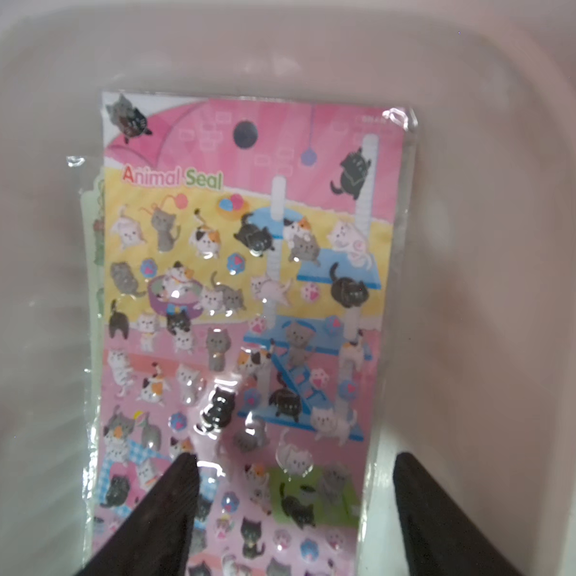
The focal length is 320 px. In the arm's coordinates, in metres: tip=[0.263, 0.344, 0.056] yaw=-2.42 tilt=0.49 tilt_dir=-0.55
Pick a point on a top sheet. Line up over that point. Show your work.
Top sheet: pixel (247, 279)
Spot straight below the gripper: (306, 443)
Error right in the image ≈ -0.020 m
Error up in the image ≈ 0.053 m
Image right, in the arm's axes = (cos(yaw), sin(yaw)) = (cos(-2.42), sin(-2.42)) = (-0.751, -0.661)
Image up, in the arm's axes = (-sin(yaw), cos(yaw)) = (0.661, -0.751)
Move = error right × image right + error up × image up = -0.020 × (-0.751, -0.661) + 0.053 × (0.661, -0.751) = (0.050, -0.027) m
New position = tip + move = (0.263, 0.344) + (0.050, -0.027) = (0.313, 0.317) m
Length of the move = √(0.050² + (-0.027)²) = 0.057 m
Lined up to begin with (within 0.02 m)? 0.057 ≥ 0.02, so no
